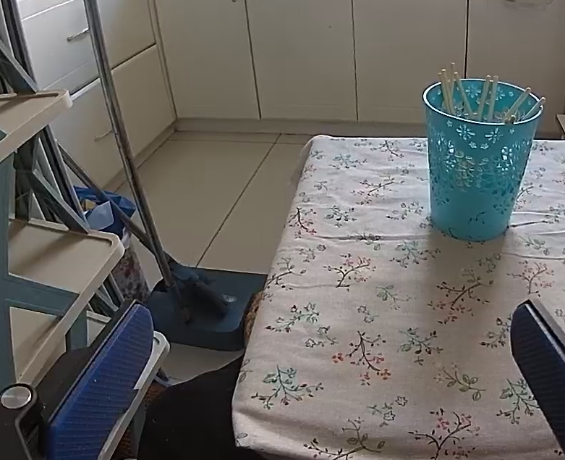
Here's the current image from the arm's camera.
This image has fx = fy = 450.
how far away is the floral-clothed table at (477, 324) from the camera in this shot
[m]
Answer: 0.398m
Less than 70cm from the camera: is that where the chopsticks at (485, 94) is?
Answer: yes
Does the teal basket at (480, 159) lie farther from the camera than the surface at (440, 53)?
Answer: no
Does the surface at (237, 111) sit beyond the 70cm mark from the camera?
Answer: yes
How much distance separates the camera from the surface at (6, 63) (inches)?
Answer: 13.6in
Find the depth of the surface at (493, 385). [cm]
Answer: 33.9cm
